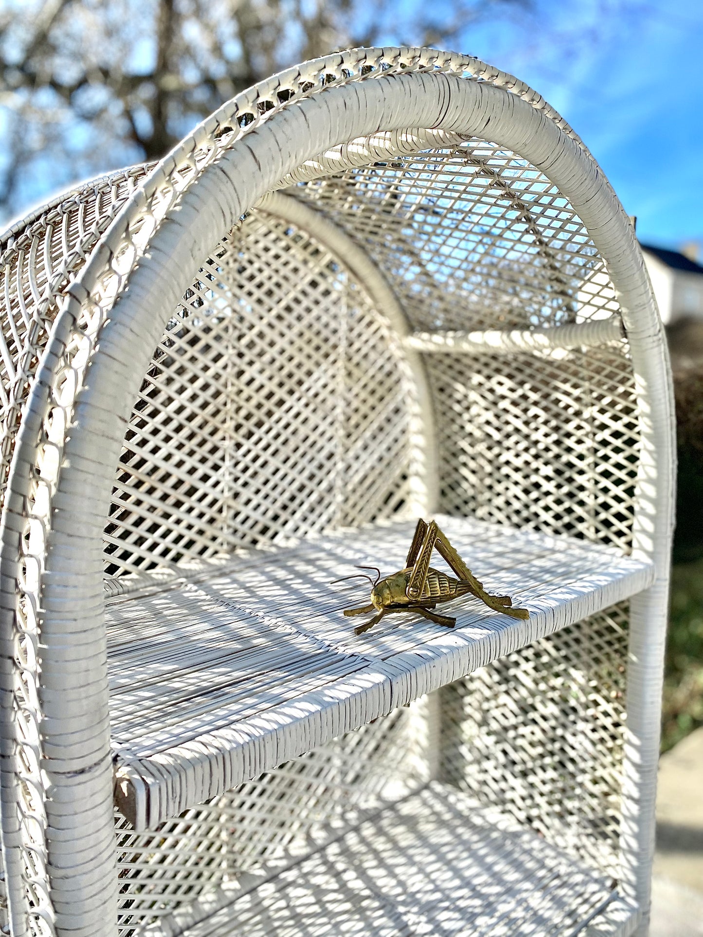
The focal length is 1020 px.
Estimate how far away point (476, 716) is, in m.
1.16
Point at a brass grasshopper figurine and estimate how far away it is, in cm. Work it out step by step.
Position in the image: (427, 584)
Edges: (333, 580), (525, 608)
Size in the image = √((525 - 333)² + (608 - 580)²) = 194 px
Actual size ≈ 15.3 cm
Depth = focal length · actual size / size in the image = 1020 · 15.3 / 194 = 80.4 cm
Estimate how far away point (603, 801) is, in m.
1.03
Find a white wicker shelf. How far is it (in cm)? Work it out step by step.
Position in the image: (306, 656)
Edges: (111, 719), (643, 562)
Size in the image = √((643 - 111)² + (719 - 562)²) = 555 px
Actual size ≈ 40.8 cm
Depth = focal length · actual size / size in the image = 1020 · 40.8 / 555 = 75.0 cm
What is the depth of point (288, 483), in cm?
104.7
